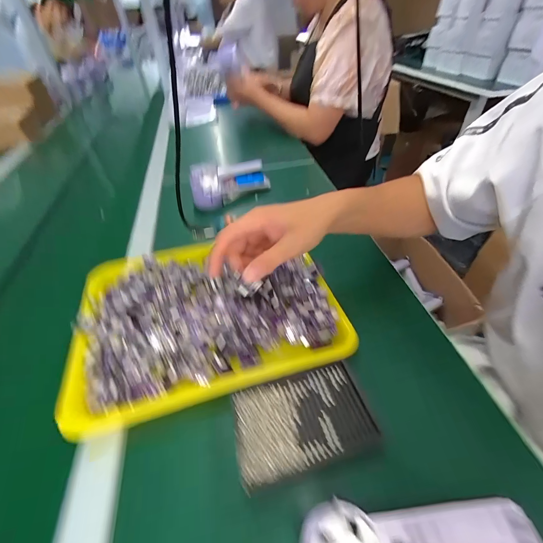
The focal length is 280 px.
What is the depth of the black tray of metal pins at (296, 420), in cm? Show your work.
Edges: (236, 458), (368, 409)
Real span ≈ 14.6 cm
Span in the image = sqrt((368 - 236)^2 + (458 - 409)^2) = 141 px
Distance from the camera = focal length * real span / span in the image = 280 * 14.6 / 141 = 29.0 cm
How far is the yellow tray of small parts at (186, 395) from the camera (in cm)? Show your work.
Edges: (53, 415), (349, 320)
Real span ≈ 42.3 cm
Span in the image = sqrt((349 - 53)^2 + (415 - 320)^2) = 311 px
Distance from the camera = focal length * real span / span in the image = 280 * 42.3 / 311 = 38.1 cm
